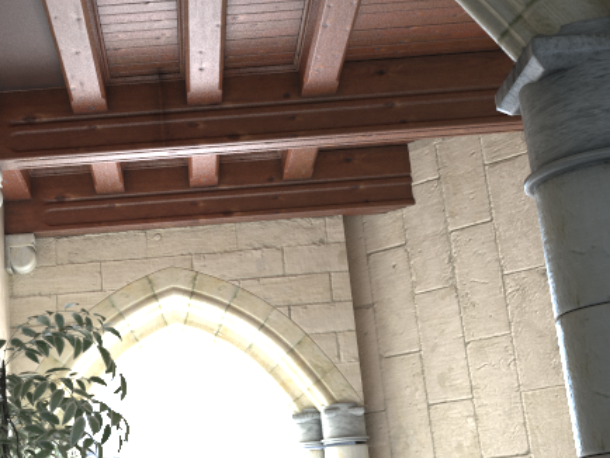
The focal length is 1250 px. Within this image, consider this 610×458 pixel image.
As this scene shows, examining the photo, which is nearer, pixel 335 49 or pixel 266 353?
pixel 335 49

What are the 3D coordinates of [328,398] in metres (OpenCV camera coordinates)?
(0.13, 1.02, 7.65)

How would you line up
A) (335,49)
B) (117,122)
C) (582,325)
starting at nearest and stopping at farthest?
1. (582,325)
2. (335,49)
3. (117,122)

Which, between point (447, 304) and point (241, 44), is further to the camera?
point (447, 304)

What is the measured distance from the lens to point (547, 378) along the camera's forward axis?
715cm

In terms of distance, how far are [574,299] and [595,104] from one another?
32cm

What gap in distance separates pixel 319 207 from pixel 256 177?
0.43 meters

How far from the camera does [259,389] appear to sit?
374 inches

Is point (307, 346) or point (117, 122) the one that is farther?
point (307, 346)

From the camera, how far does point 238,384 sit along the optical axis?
31.2ft

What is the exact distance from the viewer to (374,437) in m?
7.85

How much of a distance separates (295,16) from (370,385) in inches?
114

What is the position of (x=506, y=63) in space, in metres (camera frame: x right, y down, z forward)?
(1.03, -0.85, 6.53)

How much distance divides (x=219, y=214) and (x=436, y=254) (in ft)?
4.40

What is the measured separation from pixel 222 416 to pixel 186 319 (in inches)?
70.0

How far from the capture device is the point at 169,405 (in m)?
9.41

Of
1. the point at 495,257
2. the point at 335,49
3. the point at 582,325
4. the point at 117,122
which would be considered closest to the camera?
the point at 582,325

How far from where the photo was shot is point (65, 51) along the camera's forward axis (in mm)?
5485

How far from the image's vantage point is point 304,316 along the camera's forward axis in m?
7.77

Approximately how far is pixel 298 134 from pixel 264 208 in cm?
149

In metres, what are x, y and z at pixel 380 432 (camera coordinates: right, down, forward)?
(0.45, 1.24, 7.83)

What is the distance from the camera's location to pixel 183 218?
772 cm

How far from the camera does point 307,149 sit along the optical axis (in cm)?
727
